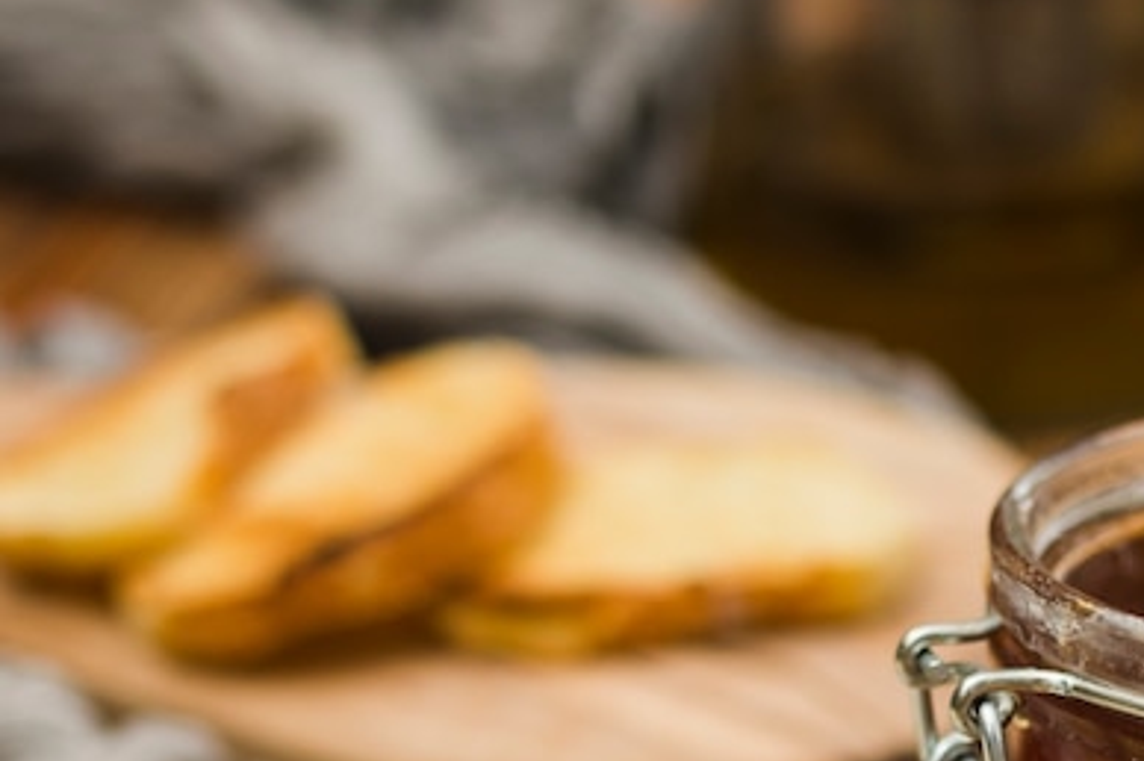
Input: How much further from the camera does the spot at (143,45) appear to be than the spot at (473,561) in millimeters?
Output: 237 millimetres
Input: Is distance camera to the slice of toasted bread @ (691,547) smaller than 500 millimetres? Answer yes or no.
Output: no
Input: Range to the spot at (912,178) in millimeters?
Output: 772 millimetres
Input: Can you tell how far the spot at (381,148) is from the camera in millimeters?
Output: 866 millimetres
